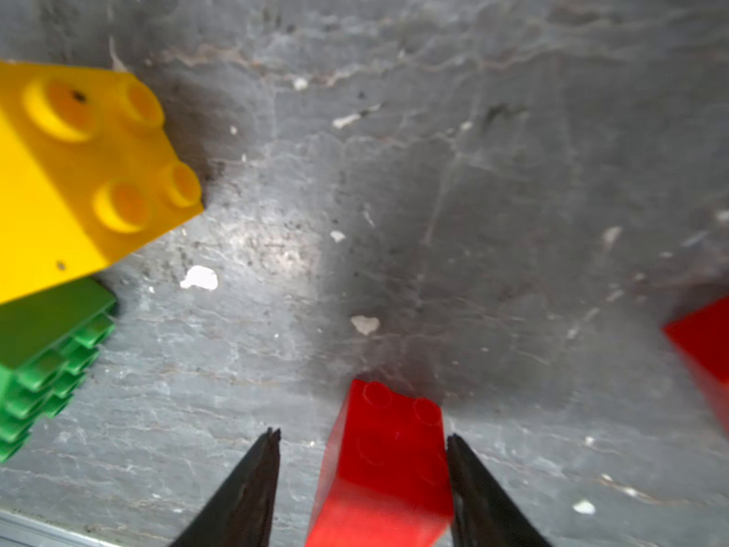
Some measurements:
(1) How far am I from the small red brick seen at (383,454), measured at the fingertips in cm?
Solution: 1.1 centimeters
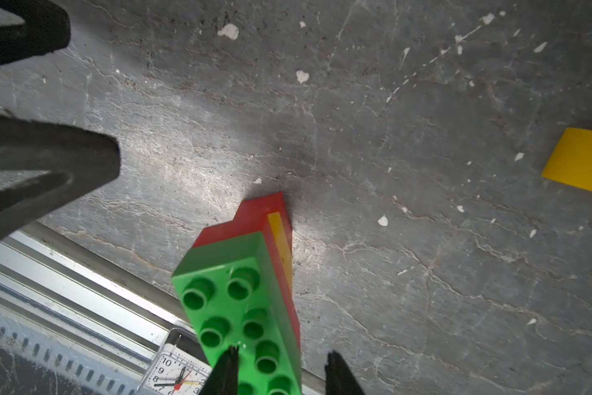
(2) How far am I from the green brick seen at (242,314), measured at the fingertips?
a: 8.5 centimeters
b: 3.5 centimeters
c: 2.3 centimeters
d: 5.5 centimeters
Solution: c
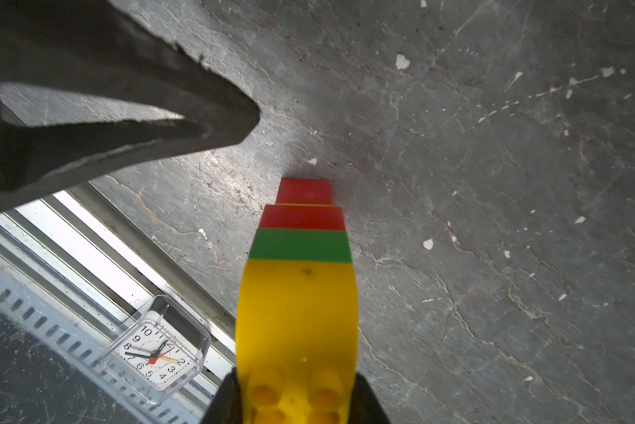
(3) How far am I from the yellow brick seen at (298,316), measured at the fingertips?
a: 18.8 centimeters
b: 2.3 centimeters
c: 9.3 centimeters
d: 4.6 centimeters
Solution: b
